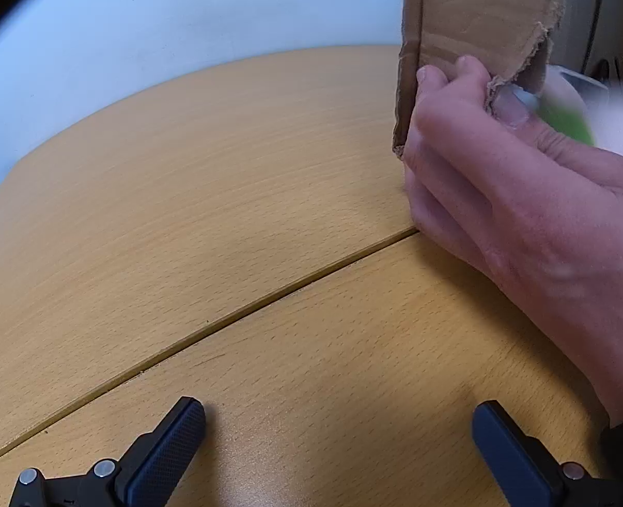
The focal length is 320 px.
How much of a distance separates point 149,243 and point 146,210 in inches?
1.55

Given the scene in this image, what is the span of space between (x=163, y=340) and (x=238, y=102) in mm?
326

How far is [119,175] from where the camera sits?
0.24m

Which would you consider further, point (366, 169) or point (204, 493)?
point (366, 169)

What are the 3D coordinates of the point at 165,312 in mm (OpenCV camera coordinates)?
(-65, 24, 128)

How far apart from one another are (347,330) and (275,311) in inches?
1.19

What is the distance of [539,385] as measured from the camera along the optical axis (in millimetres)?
93

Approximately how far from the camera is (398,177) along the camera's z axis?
7.82 inches

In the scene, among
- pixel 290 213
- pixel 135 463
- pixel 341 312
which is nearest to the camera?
pixel 135 463

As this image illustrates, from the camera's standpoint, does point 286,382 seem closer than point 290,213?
Yes

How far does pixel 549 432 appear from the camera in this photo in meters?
0.08

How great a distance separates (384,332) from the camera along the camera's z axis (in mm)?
116

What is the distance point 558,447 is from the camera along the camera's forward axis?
0.07 m

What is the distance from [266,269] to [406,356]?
0.07 meters

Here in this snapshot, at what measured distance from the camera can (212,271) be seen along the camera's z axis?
0.472ft

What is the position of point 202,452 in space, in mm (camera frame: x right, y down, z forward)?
(-38, 64, 86)

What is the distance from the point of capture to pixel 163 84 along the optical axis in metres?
0.58

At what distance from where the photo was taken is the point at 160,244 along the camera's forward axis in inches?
6.38

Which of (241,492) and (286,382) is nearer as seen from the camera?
(241,492)

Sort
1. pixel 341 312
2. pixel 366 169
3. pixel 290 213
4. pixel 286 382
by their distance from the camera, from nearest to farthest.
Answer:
1. pixel 286 382
2. pixel 341 312
3. pixel 290 213
4. pixel 366 169

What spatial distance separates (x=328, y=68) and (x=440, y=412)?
1.839 feet

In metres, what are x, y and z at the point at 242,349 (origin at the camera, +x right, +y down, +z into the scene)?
(-0.026, 0.035, 0.113)

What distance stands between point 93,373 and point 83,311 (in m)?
0.04
